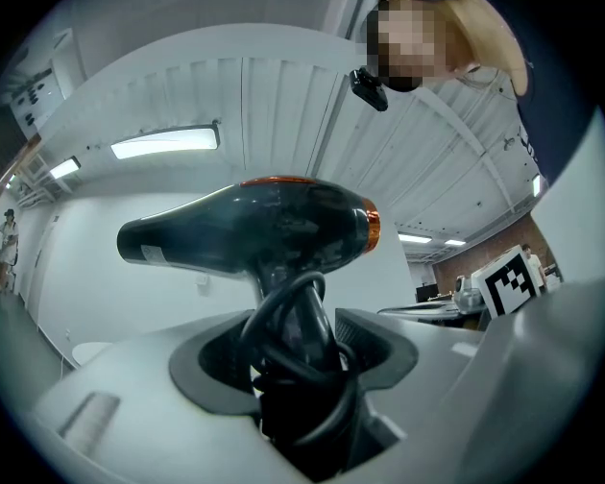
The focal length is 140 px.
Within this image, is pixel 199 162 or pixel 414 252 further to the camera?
pixel 414 252

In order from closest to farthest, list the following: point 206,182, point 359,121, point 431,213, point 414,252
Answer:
point 359,121 < point 206,182 < point 431,213 < point 414,252

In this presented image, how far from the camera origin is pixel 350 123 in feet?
3.327

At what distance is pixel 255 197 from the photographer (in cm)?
9.9

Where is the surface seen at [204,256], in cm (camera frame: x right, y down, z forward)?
(-7.6, 1.2, 9.9)

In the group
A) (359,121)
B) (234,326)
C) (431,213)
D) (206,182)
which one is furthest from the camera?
(431,213)

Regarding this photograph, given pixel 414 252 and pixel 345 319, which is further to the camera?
pixel 414 252

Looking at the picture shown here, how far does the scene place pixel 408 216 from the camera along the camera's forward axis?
100.17 inches

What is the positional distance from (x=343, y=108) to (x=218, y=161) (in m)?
1.405

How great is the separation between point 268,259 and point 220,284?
1.084 m

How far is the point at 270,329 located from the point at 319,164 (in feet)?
5.841

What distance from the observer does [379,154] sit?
142.7 cm

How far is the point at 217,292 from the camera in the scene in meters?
0.936

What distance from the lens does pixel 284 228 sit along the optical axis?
0.326 ft

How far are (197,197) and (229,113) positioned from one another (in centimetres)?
84.8

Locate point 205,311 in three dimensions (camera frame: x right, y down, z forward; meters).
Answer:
(-0.691, 0.497, 0.857)

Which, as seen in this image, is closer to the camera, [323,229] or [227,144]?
[323,229]

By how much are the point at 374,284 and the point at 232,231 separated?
141.9 centimetres

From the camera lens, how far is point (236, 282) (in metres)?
1.000

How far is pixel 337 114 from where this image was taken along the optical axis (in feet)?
3.475

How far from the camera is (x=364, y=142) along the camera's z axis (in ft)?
4.317

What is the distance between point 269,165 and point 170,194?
1.141 meters

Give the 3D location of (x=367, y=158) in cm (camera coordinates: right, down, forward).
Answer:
(76.7, -98.2, 149.5)
